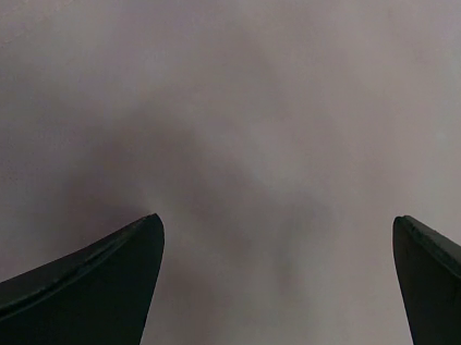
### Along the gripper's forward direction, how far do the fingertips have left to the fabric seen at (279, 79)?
0.061 metres

